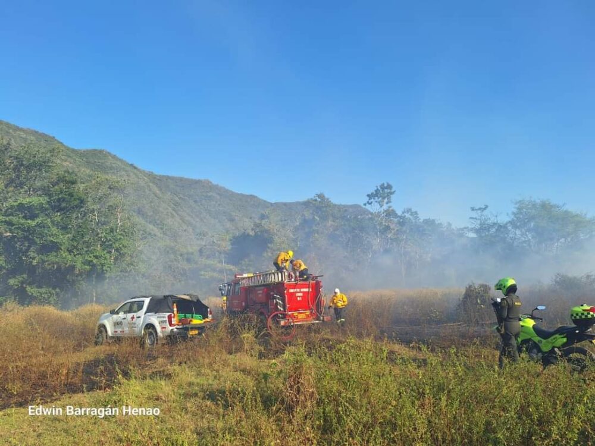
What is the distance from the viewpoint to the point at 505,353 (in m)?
6.94

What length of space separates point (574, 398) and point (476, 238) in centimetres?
6042

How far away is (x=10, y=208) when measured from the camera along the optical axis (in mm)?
25531

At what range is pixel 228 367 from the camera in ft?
27.2

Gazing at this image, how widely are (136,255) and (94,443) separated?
97.9 feet

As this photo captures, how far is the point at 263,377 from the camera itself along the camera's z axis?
6.00 meters

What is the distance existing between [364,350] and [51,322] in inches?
634

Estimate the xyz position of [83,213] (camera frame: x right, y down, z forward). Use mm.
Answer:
(-16872, -774, 30094)

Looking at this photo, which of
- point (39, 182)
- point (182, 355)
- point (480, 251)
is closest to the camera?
point (182, 355)

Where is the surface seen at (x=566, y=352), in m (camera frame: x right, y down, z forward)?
(4.48, 2.17, 6.36)

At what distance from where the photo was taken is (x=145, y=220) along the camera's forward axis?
210 ft

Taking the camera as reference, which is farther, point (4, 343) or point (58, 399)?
point (4, 343)

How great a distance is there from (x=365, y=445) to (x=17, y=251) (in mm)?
29491

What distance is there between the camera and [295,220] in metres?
69.8

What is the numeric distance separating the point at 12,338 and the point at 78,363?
7.65 feet

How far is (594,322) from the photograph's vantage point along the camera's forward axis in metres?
6.08

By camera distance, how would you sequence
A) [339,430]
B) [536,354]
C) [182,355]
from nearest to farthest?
[339,430] → [536,354] → [182,355]

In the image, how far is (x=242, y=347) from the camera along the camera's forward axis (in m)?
10.6

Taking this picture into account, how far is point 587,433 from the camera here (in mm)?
3768

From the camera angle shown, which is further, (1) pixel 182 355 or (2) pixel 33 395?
(1) pixel 182 355

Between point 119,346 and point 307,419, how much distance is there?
8.75 metres

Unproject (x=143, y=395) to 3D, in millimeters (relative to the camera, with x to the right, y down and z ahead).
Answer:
(-2597, 2908, 6418)

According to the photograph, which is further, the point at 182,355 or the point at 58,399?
the point at 182,355
